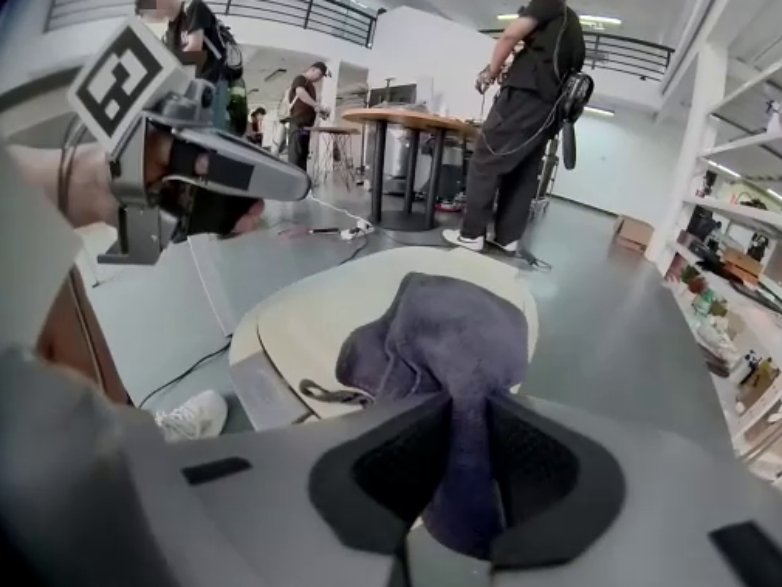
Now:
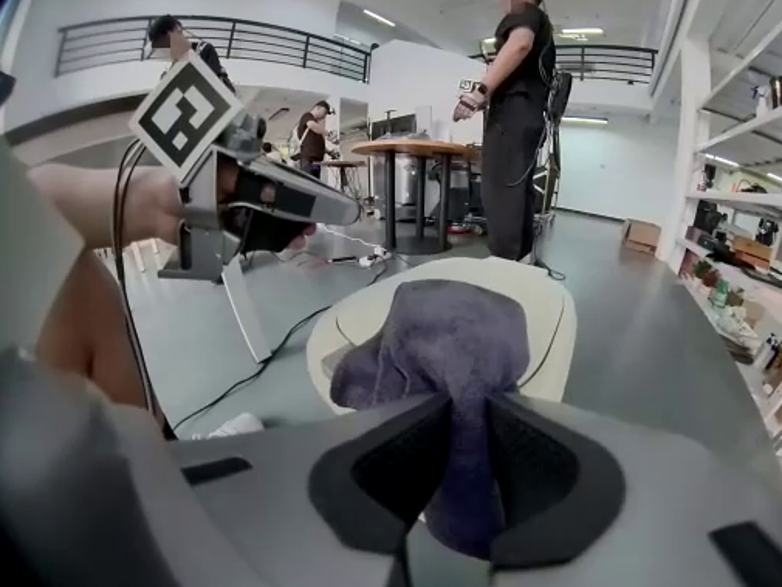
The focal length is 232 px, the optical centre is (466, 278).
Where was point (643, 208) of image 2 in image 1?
[638, 205]
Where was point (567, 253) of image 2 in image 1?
[557, 242]
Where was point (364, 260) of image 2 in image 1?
[346, 233]
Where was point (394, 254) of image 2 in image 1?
[378, 229]
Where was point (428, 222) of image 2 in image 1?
[417, 197]
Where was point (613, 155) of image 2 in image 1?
[616, 149]
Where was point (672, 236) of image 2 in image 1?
[664, 238]
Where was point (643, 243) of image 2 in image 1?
[634, 241]
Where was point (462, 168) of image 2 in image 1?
[457, 144]
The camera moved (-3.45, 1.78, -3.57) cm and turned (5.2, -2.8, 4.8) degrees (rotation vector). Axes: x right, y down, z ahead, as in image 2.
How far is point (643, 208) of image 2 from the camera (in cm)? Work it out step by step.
Match in image 1: (638, 205)
Lens distortion: too large to triangulate
Depth by eye ≈ 437.8 cm
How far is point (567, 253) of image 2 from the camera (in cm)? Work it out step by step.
Match in image 1: (557, 242)
Lens distortion: small
Without the rotation = (557, 242) rotated by (-5.2, 2.8, -4.8) degrees = (567, 255)
Shift in y = 255 − 253 = 2 px, too small to triangulate
Depth by eye ≈ 195.2 cm
